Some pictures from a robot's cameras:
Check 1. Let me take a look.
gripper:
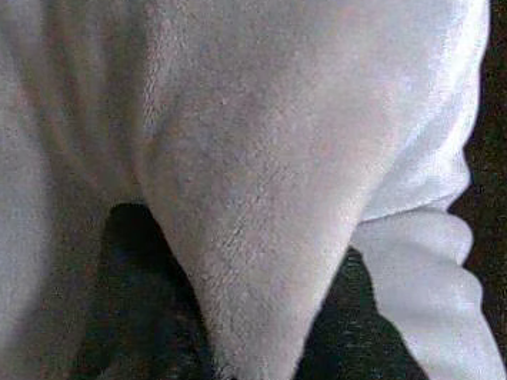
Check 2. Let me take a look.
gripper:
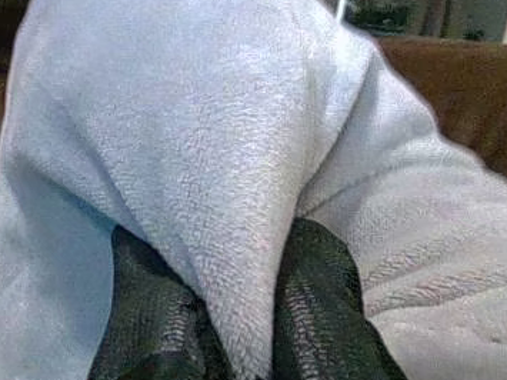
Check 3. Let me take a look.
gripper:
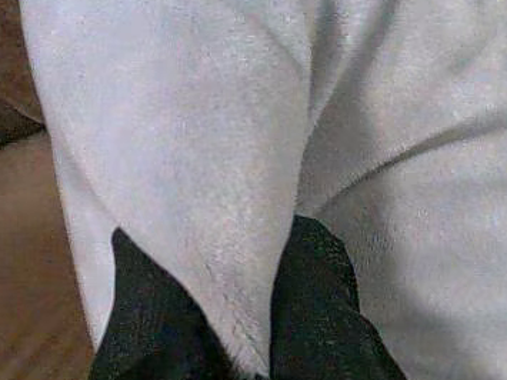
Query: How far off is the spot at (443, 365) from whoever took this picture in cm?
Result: 10.4 cm
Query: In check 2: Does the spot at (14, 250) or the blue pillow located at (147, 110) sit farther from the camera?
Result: The spot at (14, 250)
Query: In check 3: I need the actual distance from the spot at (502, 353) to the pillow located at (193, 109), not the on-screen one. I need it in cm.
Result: 7.0 cm
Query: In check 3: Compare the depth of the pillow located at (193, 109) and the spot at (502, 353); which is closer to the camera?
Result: The pillow located at (193, 109)
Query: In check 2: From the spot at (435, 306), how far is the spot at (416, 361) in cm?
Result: 1.4 cm
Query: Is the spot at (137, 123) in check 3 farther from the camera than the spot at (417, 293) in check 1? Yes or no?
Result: No
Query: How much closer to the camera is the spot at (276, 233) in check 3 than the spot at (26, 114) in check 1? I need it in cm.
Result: 3.3 cm
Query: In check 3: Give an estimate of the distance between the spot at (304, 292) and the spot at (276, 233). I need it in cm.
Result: 0.7 cm
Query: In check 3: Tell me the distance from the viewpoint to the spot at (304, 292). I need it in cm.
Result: 6.5 cm
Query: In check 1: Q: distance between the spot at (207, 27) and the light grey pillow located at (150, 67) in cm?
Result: 0.9 cm
